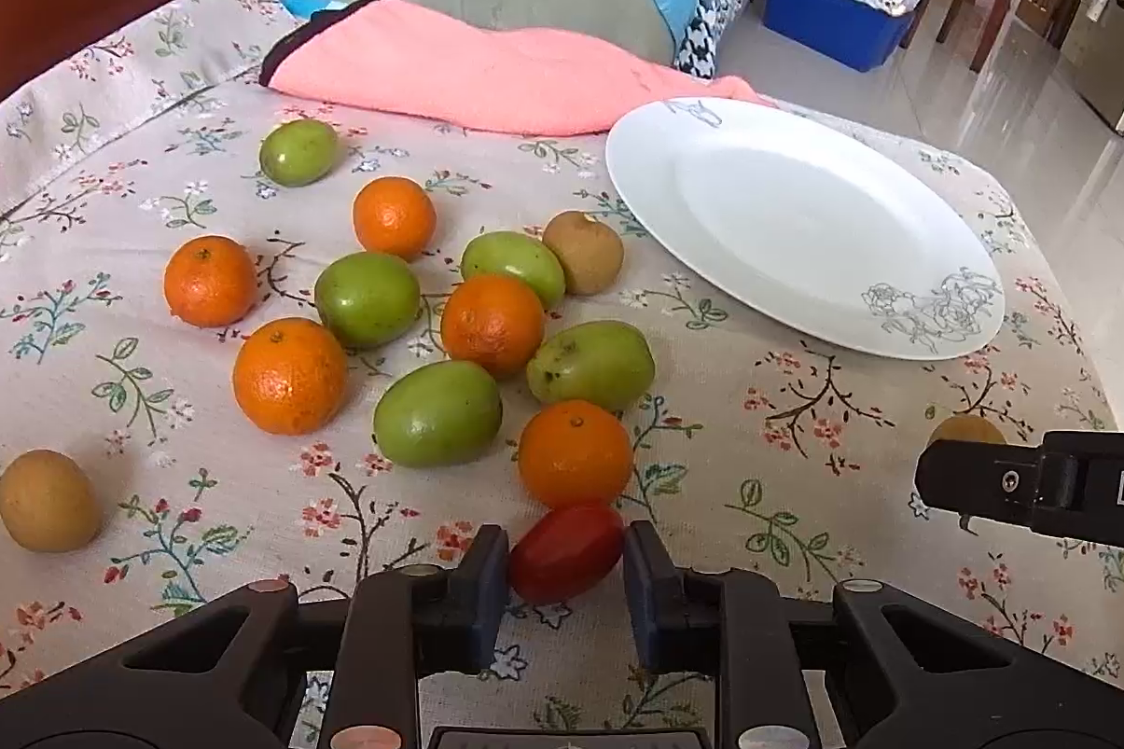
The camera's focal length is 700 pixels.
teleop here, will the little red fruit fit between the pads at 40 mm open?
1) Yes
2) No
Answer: 1)
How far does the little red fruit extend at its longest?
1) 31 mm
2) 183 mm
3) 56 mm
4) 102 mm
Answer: 1)
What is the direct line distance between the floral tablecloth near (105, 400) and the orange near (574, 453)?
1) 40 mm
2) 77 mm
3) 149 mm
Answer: 3)
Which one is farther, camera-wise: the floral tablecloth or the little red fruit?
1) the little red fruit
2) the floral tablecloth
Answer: 2)
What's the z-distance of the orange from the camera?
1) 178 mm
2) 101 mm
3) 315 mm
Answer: 1)
